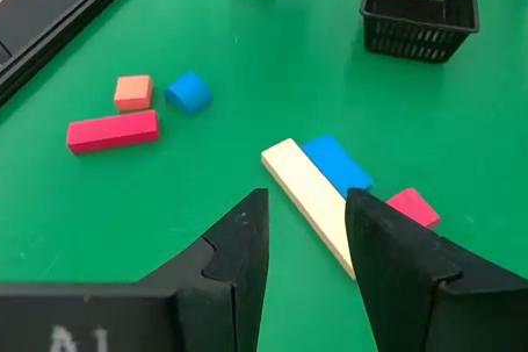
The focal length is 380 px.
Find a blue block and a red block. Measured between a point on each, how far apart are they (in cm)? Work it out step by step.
Blue block: pixel (327, 155), depth ≈ 30.6 cm
Red block: pixel (105, 133), depth ≈ 32.2 cm
Difference in the image plane ≈ 19.0 cm
Depth difference = 32.2 - 30.6 = 1.6 cm
Straight-line distance = √(difference in the image plane² + depth difference²) = √(19.0² + 1.6²) = 19.1 cm
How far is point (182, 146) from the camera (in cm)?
33.1
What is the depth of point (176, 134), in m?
0.340
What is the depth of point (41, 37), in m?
0.403
